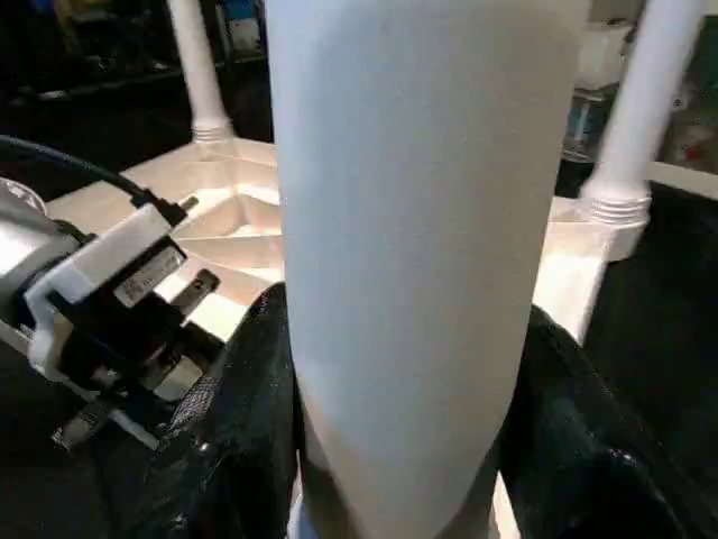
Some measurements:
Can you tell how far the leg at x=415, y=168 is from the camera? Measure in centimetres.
4.8 cm

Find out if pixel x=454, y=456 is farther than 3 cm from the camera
Yep

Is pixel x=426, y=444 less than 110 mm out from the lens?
Yep

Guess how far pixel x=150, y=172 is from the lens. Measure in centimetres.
52.9 cm

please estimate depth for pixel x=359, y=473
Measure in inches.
2.7 in

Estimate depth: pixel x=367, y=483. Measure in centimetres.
6.9 cm

